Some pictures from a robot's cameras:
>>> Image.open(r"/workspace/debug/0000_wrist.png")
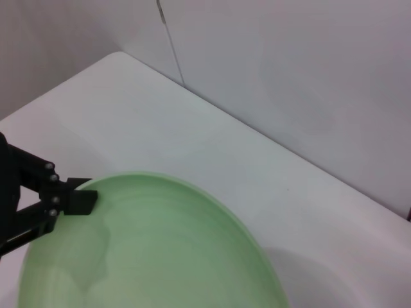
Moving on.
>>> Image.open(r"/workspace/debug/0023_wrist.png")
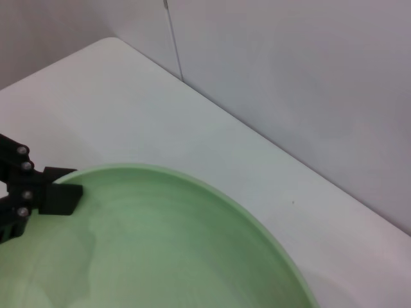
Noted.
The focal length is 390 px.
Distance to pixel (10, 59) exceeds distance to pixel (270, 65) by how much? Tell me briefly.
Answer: by 69.6 cm
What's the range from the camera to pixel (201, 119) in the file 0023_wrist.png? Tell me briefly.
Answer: Depth: 54.8 cm.
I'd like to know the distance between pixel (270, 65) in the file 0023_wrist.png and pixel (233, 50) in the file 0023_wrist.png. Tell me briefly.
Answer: The distance is about 6.0 cm.
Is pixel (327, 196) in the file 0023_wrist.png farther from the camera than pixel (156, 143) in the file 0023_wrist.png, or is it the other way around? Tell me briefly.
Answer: The farther one is pixel (156, 143) in the file 0023_wrist.png.
